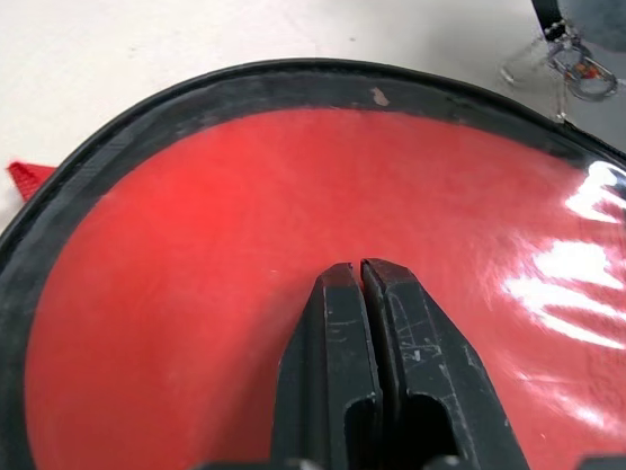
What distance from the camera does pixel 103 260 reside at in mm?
106

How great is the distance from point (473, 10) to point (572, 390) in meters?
0.17

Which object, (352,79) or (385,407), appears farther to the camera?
(352,79)

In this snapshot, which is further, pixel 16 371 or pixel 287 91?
pixel 287 91

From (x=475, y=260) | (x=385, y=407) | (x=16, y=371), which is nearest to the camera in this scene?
(x=385, y=407)

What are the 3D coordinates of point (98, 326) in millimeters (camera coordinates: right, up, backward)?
(-48, -20, -99)

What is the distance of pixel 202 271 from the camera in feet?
0.35

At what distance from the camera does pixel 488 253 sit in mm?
118

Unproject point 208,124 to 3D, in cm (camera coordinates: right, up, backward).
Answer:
(-3.1, 3.3, -13.1)

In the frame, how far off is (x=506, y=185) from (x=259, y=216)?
0.07m

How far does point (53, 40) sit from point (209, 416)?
170 millimetres

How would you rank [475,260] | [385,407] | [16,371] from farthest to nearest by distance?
1. [475,260]
2. [16,371]
3. [385,407]

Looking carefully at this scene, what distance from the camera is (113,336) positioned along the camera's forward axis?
9.8 centimetres

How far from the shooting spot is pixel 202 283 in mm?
106

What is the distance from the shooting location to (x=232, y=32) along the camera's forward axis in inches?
7.41

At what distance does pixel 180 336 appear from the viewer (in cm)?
9.9

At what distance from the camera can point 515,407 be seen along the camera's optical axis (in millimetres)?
100

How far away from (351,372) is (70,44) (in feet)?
0.60

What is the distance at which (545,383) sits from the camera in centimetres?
10.3

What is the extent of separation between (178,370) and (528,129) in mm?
124

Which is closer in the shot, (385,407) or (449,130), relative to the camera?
(385,407)

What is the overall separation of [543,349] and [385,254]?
0.04 m

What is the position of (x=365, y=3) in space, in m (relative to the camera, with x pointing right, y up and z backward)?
(0.025, 0.109, -0.206)
